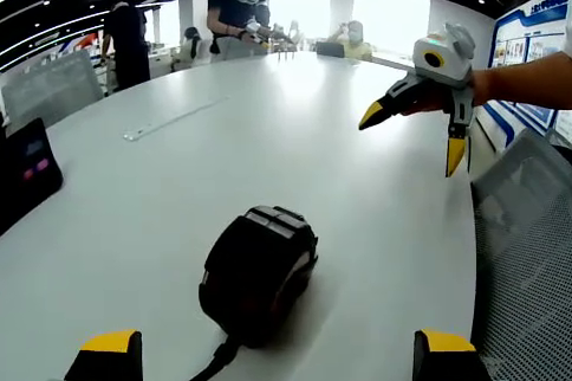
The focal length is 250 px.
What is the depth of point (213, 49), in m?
1.34
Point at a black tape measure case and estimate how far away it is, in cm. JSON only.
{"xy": [260, 263], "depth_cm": 12.6}
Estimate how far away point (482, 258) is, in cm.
24.5
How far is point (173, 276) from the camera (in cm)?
21.0
